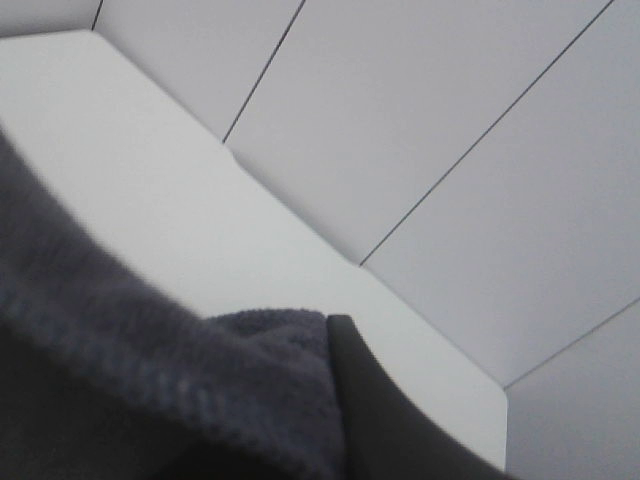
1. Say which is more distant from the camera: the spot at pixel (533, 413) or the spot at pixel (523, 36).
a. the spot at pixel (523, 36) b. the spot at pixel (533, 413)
b. the spot at pixel (533, 413)
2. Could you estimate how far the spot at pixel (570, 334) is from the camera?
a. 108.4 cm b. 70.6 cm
b. 70.6 cm
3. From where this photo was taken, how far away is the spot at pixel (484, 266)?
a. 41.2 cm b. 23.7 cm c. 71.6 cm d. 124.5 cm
c. 71.6 cm
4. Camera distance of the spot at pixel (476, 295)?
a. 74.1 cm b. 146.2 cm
a. 74.1 cm
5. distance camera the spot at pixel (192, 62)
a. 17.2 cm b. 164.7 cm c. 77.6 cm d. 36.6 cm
c. 77.6 cm
